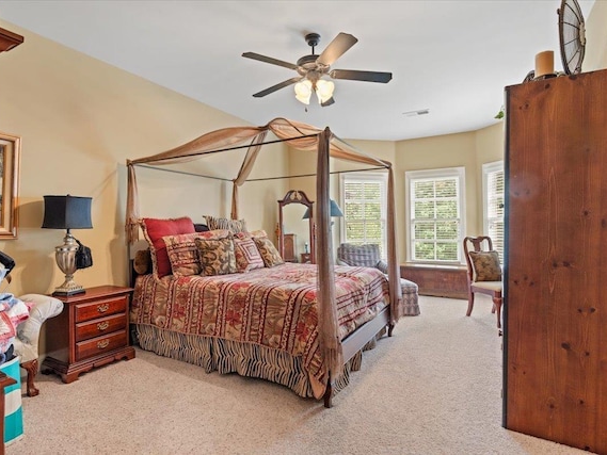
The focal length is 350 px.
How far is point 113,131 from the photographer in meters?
3.44

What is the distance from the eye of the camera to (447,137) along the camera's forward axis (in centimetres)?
600

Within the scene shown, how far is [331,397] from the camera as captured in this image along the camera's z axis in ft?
7.59

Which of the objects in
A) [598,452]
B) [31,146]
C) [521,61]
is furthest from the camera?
[521,61]

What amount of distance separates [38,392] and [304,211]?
4493 mm

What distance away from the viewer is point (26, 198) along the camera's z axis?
2.76 meters

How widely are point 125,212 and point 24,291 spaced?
112cm

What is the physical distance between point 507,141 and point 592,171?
0.43 metres

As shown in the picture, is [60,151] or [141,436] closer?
[141,436]

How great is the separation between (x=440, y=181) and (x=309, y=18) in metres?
4.25

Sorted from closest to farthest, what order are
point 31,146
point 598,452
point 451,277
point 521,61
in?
point 598,452 < point 31,146 < point 521,61 < point 451,277

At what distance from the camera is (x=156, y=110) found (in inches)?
152

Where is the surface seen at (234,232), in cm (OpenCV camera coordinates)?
(-83, 6, 413)

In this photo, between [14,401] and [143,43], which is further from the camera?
[143,43]

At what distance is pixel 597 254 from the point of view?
6.00ft

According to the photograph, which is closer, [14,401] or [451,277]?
[14,401]

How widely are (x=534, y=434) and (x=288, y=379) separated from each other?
150 centimetres

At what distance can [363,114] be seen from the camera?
16.1ft

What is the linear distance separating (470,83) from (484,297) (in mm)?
3342

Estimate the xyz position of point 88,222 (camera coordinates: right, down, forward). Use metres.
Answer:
(-1.75, -0.04, 2.77)

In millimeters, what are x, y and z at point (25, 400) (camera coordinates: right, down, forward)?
(-1928, 1196, 2349)

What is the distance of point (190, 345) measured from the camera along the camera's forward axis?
9.74 feet

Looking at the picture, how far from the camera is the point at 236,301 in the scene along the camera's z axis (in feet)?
8.91
